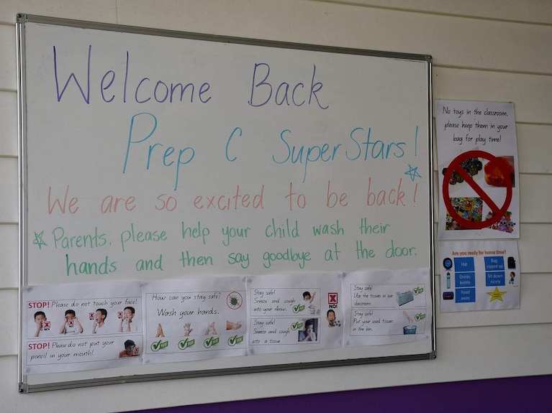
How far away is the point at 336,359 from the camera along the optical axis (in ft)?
6.17

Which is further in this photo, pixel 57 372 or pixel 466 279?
pixel 466 279

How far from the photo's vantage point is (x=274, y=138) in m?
1.84

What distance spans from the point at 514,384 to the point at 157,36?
177 centimetres

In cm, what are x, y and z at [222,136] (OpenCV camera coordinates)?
(-17, -22, 179)

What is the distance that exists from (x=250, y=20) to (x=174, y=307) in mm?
960

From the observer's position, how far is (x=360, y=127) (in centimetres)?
194

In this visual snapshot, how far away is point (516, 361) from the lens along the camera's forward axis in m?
2.11

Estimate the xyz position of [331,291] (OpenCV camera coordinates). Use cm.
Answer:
(18, 29, 188)

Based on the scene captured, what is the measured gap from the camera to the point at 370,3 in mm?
1992

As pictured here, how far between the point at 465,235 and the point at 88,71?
1401 mm

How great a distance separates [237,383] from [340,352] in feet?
1.19

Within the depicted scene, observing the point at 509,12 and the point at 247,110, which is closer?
the point at 247,110

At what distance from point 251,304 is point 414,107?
902mm

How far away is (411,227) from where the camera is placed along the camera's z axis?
6.48ft

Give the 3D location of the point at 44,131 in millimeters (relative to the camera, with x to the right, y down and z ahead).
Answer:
(-670, -219, 1616)

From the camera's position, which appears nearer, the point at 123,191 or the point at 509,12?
the point at 123,191

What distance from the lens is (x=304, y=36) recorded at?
1.90 meters

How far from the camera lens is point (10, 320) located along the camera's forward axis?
1.59m

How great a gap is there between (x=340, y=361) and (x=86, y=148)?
1.07 metres

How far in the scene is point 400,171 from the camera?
6.47ft
